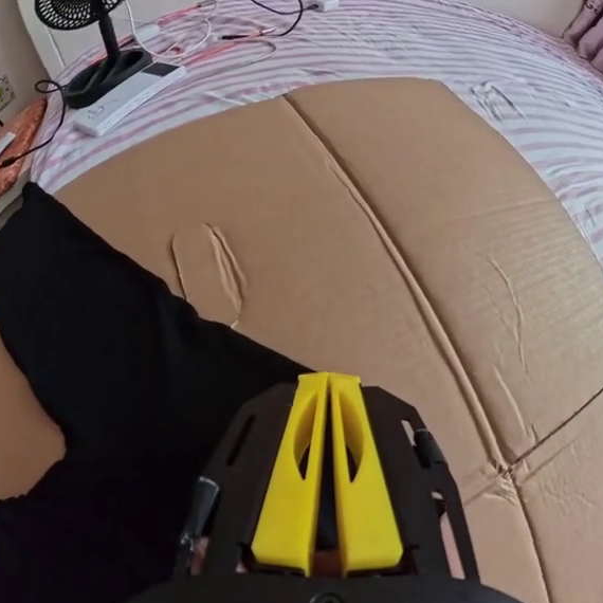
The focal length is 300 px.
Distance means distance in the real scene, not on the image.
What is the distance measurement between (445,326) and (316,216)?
159 millimetres

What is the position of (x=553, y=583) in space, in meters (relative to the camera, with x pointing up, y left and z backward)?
(-0.256, -0.249, -0.127)

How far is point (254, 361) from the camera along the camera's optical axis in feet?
0.731

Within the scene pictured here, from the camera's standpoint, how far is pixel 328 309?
25.0 centimetres

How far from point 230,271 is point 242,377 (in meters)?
0.101

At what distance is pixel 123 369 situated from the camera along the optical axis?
0.223 metres

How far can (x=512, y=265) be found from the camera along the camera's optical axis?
10.41 inches

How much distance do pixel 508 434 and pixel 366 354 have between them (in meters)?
0.146

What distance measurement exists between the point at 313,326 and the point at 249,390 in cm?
7.4

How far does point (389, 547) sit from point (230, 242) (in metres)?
0.274

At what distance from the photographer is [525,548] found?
151 mm

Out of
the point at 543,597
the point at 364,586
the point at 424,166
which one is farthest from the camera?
the point at 424,166

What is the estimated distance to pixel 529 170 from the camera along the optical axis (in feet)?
1.084

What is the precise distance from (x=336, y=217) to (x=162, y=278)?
174 mm

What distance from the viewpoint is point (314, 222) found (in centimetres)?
28.8

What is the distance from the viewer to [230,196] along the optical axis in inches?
12.16

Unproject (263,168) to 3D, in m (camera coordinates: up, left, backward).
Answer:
(0.149, 0.043, -0.325)

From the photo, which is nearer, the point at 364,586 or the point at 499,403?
the point at 364,586

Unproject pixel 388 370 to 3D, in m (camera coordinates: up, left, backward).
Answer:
(-0.053, -0.070, -0.226)

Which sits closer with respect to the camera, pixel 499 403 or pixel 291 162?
pixel 499 403

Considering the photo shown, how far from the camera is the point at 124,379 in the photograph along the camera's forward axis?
21.9 cm

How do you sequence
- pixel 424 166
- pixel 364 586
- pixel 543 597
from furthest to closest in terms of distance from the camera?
pixel 424 166 > pixel 543 597 > pixel 364 586
